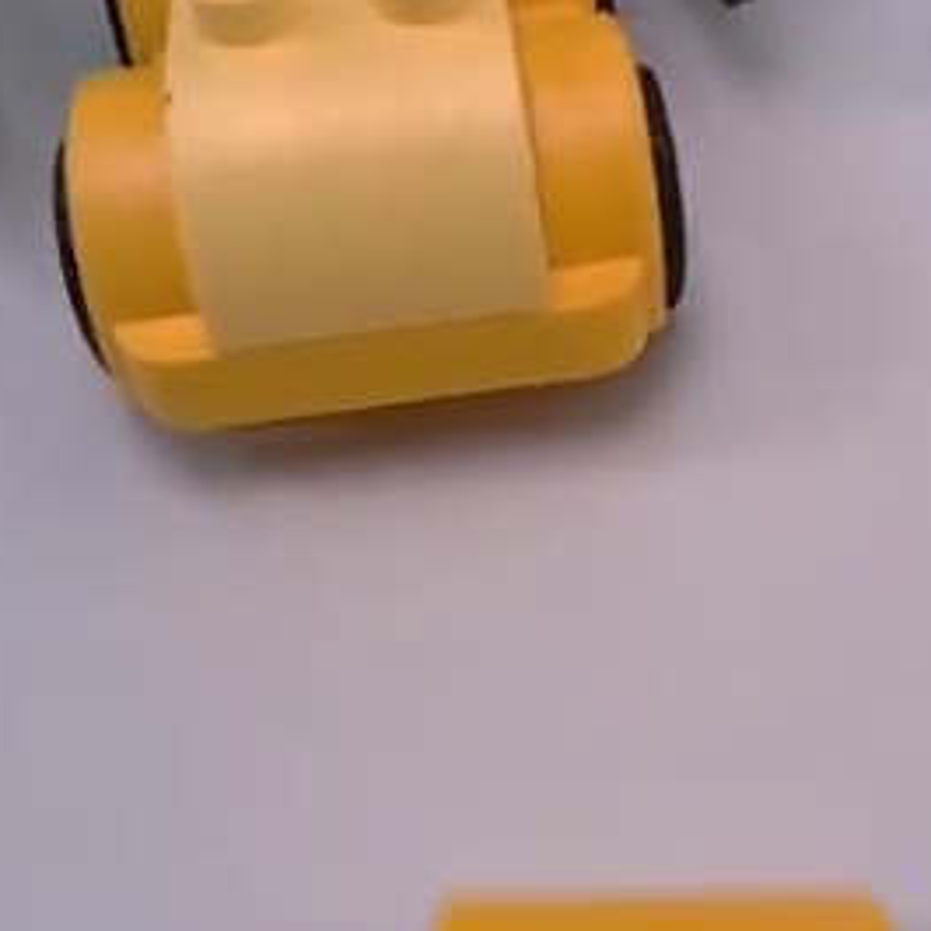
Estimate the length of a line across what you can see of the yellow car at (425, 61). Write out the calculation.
Physical size ~ 5.3 cm
Endpoints: (72, 110), (620, 34)
Size in pixels = sqrt((620 - 72)**2 + (110 - 34)**2) = 553 px
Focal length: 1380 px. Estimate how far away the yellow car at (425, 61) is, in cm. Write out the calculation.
Depth = focal length * physical size / size in pixels = 1380 * 5.3 / 553 = 13.2 cm
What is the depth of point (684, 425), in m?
0.149
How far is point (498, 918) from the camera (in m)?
0.095
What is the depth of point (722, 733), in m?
0.125
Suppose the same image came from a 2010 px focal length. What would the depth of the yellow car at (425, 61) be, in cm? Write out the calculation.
Depth = focal length * physical size / size in pixels = 2010 * 5.3 / 553 = 19.3 cm
